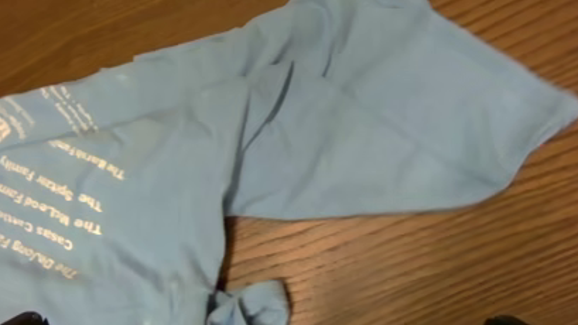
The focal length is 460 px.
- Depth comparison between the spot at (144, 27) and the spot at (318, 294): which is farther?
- the spot at (144, 27)
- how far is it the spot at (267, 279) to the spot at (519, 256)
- 16.5cm
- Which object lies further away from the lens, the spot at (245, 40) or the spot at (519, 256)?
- the spot at (245, 40)
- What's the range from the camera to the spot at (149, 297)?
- 33.2cm
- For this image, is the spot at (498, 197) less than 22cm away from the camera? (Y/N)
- N
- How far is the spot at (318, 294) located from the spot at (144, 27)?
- 25.9cm
